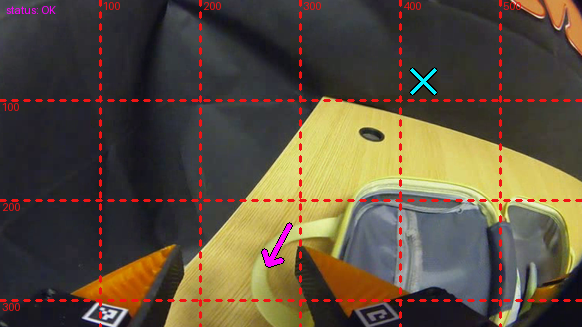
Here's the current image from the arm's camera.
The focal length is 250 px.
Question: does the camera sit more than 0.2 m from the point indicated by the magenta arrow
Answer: Yes.

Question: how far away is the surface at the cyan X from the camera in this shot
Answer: Close to 0.497 m.

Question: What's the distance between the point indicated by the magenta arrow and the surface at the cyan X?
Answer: Around 0.538 m.

